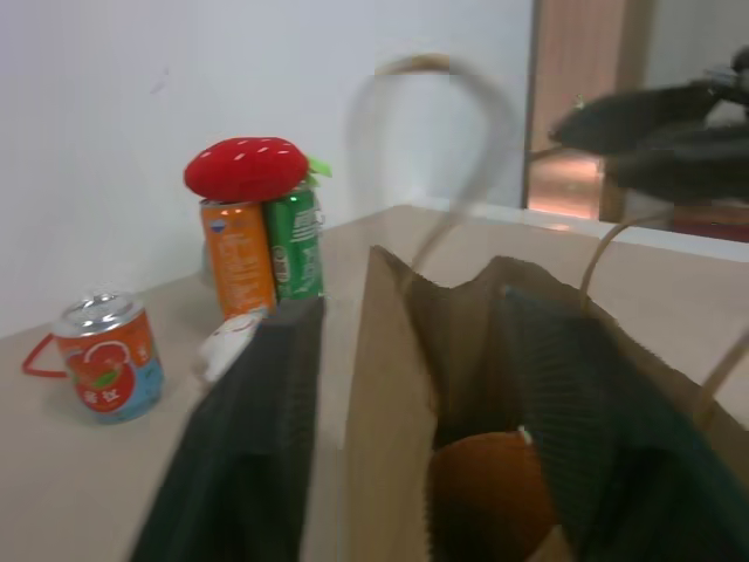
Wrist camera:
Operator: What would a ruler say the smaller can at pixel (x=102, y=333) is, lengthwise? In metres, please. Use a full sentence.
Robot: Along its longest axis, the smaller can at pixel (x=102, y=333) measures 0.104 metres.
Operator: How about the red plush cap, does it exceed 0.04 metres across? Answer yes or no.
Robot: yes
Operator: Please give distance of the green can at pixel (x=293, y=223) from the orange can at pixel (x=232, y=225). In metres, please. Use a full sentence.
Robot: The estimated distance from the orange can at pixel (x=232, y=225) to the green can at pixel (x=293, y=223) is 0.062 metres.
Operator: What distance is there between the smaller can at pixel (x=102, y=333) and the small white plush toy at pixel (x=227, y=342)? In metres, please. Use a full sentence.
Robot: The smaller can at pixel (x=102, y=333) and the small white plush toy at pixel (x=227, y=342) are 0.095 metres apart.
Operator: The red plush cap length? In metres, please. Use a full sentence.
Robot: The actual length of the red plush cap is close to 0.108 metres.
